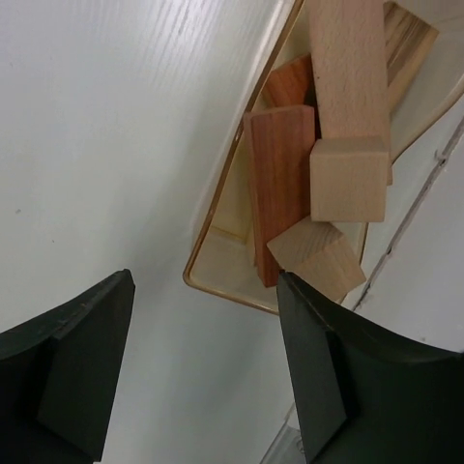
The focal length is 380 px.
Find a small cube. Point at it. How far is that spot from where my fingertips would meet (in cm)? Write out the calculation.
Where the fingertips would meet: pixel (202, 279), depth ≈ 14.9 cm
Small cube: pixel (348, 166), depth ≈ 14.6 cm
Forward = object depth - fingertip depth = 14.6 - 14.9 = -0.3 cm
Right of the fingertips ≈ 5.6 cm
Down from the fingertips ≈ -4.4 cm
Distance = sqrt(forward^2 + right^2 + down^2) = sqrt((-0.3)^2 + 5.6^2 + (-4.4)^2) = 7.1 cm
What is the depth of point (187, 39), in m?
0.20
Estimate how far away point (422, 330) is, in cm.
26.6
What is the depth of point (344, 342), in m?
0.08
